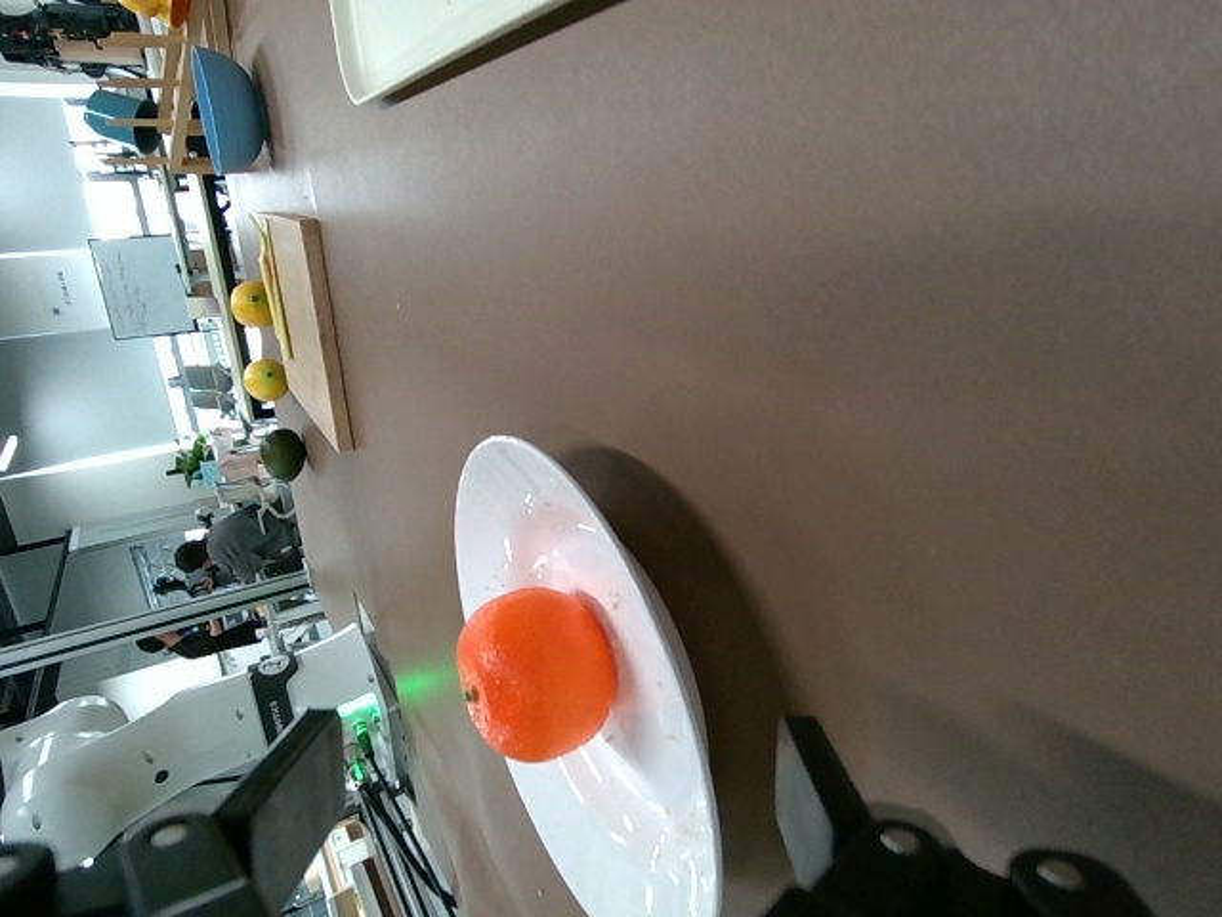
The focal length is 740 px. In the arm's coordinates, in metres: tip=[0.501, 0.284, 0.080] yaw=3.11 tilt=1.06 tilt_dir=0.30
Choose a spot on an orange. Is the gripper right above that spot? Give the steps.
Orange: pixel (537, 673)
Going straight down, the gripper lands at: (836, 613)
Error right in the picture ≈ -0.108 m
Error up in the picture ≈ -0.075 m
Picture right, in the arm's axes = (cos(yaw), sin(yaw)) = (cos(3.11), sin(3.11)) = (-1.000, 0.032)
Picture up, in the arm's axes = (-sin(yaw), cos(yaw)) = (-0.032, -1.000)
Move = error right · picture right + error up · picture up = -0.108 · (-1.000, 0.032) + (-0.075) · (-0.032, -1.000) = (0.110, 0.072) m
New position = tip + move = (0.501, 0.284) + (0.110, 0.072) = (0.611, 0.356) m
Distance to move = √(0.110² + 0.072²) = 0.131 m
Lined up (within 0.02 m)? 0.131 ≥ 0.02, so no
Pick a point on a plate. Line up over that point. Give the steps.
Plate: pixel (659, 812)
Going straight down, the gripper lands at: (836, 613)
Error right in the picture ≈ -0.072 m
Error up in the picture ≈ -0.140 m
Picture right, in the arm's axes = (cos(yaw), sin(yaw)) = (cos(3.11), sin(3.11)) = (-1.000, 0.032)
Picture up, in the arm's axes = (-sin(yaw), cos(yaw)) = (-0.032, -1.000)
Move = error right · picture right + error up · picture up = -0.072 · (-1.000, 0.032) + (-0.140) · (-0.032, -1.000) = (0.076, 0.138) m
New position = tip + move = (0.501, 0.284) + (0.076, 0.138) = (0.577, 0.422) m
Distance to move = √(0.076² + 0.138²) = 0.158 m
Lined up to begin with (within 0.02 m)? 0.158 ≥ 0.02, so no
